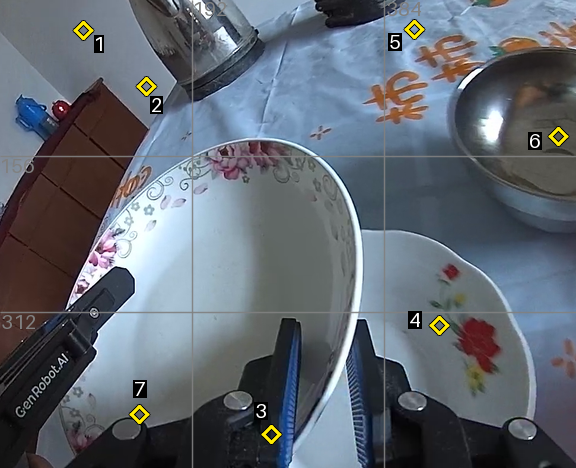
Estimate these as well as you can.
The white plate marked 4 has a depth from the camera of 168 mm.
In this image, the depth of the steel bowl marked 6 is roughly 167 mm.
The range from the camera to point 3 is 71 mm.
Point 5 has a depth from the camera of 367 mm.
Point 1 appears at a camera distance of 1783 mm.
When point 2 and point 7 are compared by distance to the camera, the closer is point 7.
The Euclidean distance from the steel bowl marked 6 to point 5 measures 273 mm.
